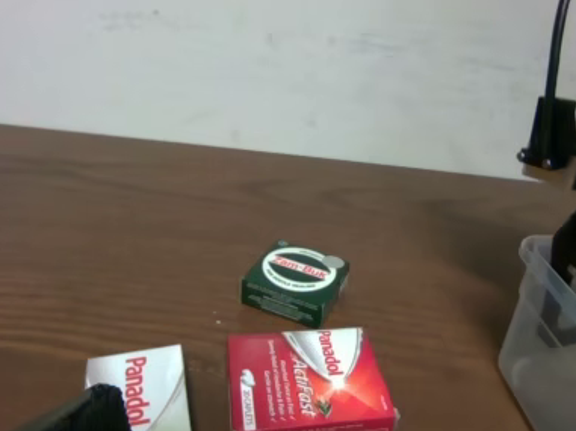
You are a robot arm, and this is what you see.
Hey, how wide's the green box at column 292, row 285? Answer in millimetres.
about 68mm
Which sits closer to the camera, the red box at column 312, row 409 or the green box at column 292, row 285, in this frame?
the red box
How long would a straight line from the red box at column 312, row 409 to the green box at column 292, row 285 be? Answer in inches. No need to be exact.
about 4in
